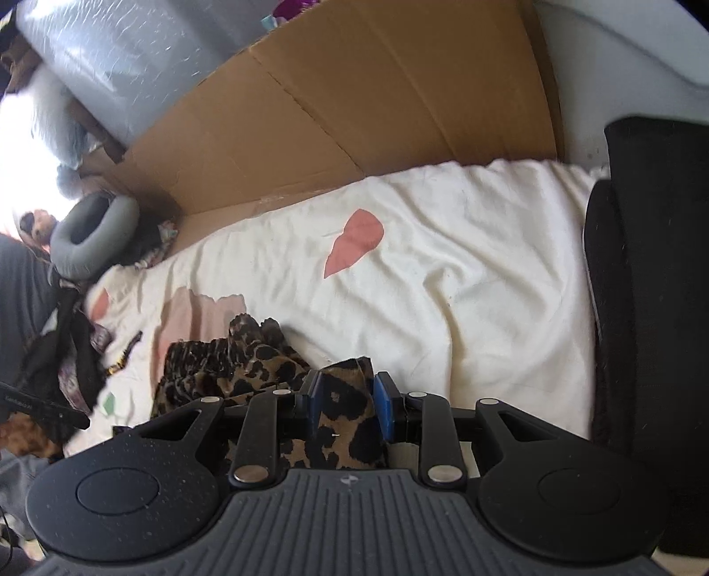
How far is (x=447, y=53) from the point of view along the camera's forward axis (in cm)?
18.8

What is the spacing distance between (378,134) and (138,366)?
45.5cm

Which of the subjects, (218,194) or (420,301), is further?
(218,194)

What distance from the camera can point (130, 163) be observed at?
0.553 metres

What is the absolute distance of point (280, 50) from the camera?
8.75 inches

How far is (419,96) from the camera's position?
0.793 ft

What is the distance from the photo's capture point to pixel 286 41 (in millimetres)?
211

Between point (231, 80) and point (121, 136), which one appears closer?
point (231, 80)

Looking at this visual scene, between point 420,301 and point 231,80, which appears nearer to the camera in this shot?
point 420,301

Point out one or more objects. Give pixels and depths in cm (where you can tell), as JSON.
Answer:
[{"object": "leopard-print garment", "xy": [337, 412]}, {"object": "grey neck pillow", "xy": [92, 239], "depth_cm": 55.7}]

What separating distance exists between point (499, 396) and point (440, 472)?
13.9 centimetres

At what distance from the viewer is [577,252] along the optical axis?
17.5 cm

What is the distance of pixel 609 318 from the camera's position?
0.467 ft

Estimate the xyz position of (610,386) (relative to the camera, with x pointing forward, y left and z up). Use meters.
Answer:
(0.128, -0.138, -0.048)

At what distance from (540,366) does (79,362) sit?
2.248 feet

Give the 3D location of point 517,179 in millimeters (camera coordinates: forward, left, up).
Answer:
(230, -137, 96)

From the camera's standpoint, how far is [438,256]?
24.2 cm
